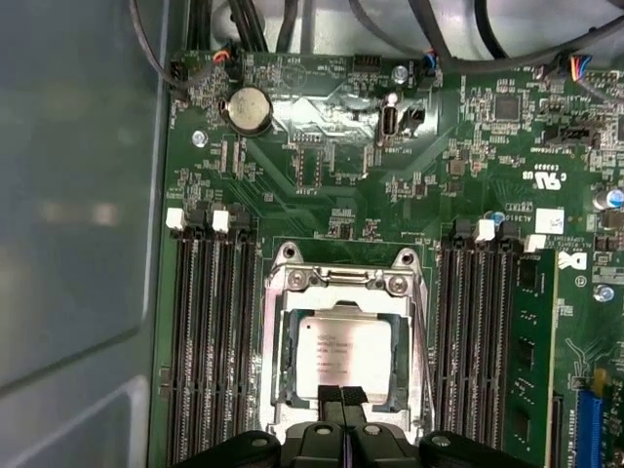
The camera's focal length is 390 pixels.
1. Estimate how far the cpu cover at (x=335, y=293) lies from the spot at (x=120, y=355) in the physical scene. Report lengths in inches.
It's about 3.7 inches.
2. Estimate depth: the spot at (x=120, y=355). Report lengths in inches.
Somewhere near 6.2 inches.
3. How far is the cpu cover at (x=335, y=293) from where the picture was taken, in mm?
Approximately 177 millimeters.
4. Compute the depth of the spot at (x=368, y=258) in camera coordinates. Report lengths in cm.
That's 18.3 centimeters.
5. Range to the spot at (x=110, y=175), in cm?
The depth is 14.6 centimeters.
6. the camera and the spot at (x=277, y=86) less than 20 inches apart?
yes
